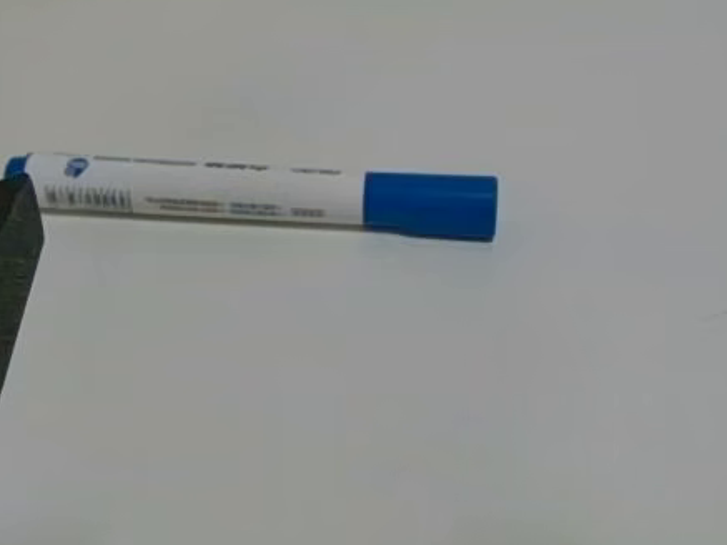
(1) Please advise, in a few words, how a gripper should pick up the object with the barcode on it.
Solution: Grip across its barrel, near the middle
(2) I want to know how far the surface at (415, 93) is from the camera.
Solution: 39.2 cm
(3) Which has the lower depth value, the surface at (70, 268) or the surface at (642, 444)?
Solution: the surface at (642, 444)
(4) For the log: distance between the surface at (631, 404) and the surface at (70, 268)?
Solution: 16.3 cm
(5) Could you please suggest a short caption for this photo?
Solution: Blue-capped marker on a white surface
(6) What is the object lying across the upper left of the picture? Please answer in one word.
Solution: Marker
